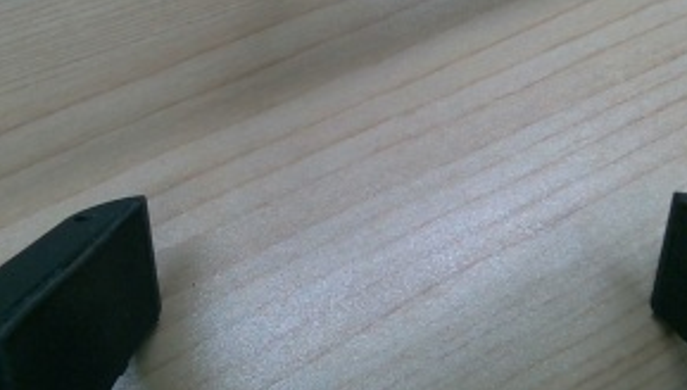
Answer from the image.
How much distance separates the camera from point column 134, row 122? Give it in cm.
15.4

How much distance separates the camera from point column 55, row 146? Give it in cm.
15.0

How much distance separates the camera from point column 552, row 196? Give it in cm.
14.3

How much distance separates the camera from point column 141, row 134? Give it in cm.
15.2

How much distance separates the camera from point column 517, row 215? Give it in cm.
14.1

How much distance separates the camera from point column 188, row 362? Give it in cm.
12.5

